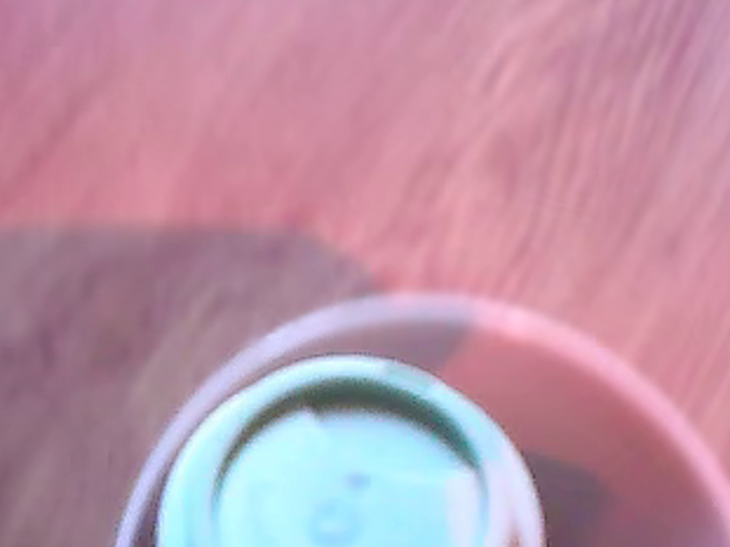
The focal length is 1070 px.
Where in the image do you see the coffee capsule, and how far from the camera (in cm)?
(343, 510), 9.7 cm

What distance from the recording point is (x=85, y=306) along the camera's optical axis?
22.0 cm

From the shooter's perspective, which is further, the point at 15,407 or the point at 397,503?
the point at 15,407

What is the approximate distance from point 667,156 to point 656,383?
0.054 metres

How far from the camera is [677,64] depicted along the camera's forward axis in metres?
0.257

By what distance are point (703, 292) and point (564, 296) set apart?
30 mm

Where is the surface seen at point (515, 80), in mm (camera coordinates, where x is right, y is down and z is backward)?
(34, -44, -251)

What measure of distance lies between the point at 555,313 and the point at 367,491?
139 mm

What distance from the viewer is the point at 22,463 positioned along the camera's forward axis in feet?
0.679

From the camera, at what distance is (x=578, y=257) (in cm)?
23.6

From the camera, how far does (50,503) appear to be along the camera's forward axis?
20.5cm

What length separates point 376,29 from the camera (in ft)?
0.829

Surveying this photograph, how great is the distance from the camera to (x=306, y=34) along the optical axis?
0.820 ft

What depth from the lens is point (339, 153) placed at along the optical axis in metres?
0.240

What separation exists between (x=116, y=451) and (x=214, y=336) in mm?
31

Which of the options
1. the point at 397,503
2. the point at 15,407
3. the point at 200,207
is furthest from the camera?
the point at 200,207

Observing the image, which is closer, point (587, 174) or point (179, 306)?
point (179, 306)

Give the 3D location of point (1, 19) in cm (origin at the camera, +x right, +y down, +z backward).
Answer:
(-8.3, -5.8, -24.2)
